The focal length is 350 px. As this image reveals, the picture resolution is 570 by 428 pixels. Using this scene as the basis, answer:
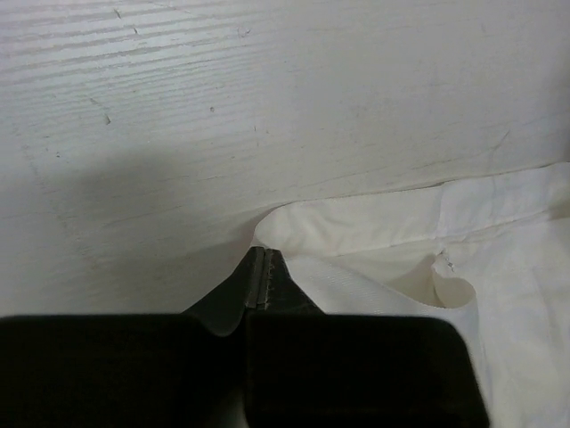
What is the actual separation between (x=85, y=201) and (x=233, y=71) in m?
0.082

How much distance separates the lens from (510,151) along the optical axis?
229 mm

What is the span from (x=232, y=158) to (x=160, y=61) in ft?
0.159

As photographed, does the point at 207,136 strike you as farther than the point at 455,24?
No

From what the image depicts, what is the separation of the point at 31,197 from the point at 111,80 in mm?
54

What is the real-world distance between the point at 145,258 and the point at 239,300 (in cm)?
8.2

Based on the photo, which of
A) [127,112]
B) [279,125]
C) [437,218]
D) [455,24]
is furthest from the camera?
[437,218]

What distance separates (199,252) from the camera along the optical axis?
16.5cm

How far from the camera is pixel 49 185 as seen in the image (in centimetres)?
13.4

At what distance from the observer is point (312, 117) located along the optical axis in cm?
16.9

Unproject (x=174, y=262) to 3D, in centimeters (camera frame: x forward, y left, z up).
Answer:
(16.1, 4.8, -2.1)

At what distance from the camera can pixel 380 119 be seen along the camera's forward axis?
18.4 centimetres

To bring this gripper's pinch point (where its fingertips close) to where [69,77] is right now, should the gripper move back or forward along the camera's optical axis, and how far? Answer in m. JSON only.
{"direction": "back", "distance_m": 0.022}

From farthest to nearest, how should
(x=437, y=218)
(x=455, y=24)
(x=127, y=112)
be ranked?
(x=437, y=218)
(x=455, y=24)
(x=127, y=112)

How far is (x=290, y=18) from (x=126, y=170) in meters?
0.097

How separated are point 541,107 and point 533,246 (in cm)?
9.8

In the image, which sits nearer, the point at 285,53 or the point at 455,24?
the point at 285,53

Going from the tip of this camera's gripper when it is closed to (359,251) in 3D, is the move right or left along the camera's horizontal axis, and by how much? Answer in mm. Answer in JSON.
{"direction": "right", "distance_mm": 53}

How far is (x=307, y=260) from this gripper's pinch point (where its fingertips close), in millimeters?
42

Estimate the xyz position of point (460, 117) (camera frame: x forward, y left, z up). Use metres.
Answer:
(0.205, -0.108, 0.059)

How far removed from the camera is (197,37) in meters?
0.141

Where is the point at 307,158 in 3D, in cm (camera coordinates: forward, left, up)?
(17.4, -1.5, 2.9)

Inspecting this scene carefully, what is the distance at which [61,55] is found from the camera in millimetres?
126

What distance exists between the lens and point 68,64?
0.127 meters

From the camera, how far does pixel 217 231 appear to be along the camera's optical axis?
16.5 centimetres

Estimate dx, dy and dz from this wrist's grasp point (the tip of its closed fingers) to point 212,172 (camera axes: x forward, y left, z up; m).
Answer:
(0.008, 0.024, 0.037)

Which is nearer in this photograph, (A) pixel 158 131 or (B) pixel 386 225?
(A) pixel 158 131
